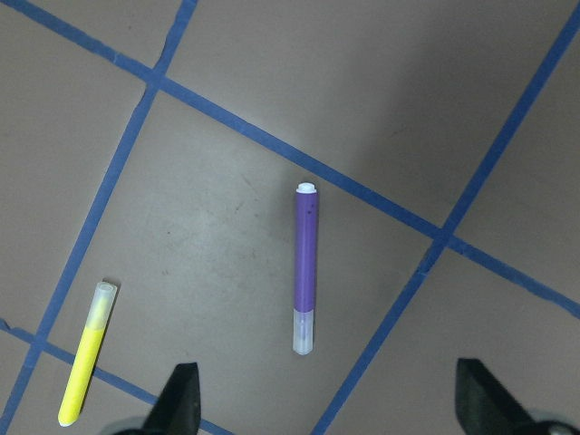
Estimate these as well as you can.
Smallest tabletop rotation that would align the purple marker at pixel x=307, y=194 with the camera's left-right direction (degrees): 89°
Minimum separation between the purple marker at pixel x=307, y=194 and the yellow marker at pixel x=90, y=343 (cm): 14.1 centimetres
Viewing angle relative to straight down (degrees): 12°
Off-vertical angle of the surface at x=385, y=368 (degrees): 90°
